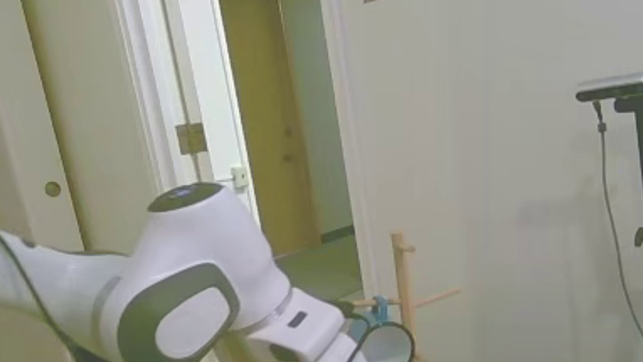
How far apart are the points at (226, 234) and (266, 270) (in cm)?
5.7
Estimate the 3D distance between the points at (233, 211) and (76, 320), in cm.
16.9
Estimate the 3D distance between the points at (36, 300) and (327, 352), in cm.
26.1
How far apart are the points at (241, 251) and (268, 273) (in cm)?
4.1
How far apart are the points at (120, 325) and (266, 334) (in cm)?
13.8
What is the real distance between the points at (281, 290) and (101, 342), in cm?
16.6
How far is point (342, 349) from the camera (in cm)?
64.3
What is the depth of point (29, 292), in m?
0.58
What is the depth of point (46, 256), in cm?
58.7
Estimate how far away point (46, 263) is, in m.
0.58
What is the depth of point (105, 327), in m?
0.55
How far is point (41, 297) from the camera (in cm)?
58.6
